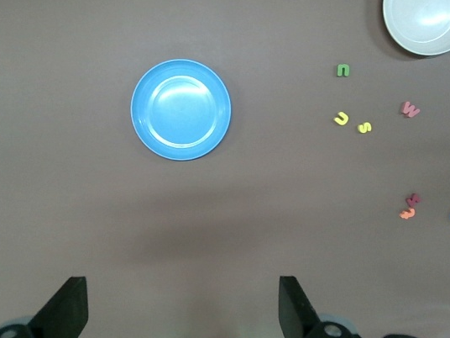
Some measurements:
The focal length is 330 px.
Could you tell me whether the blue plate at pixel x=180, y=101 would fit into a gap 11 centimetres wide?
No.
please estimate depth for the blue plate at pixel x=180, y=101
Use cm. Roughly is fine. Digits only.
66
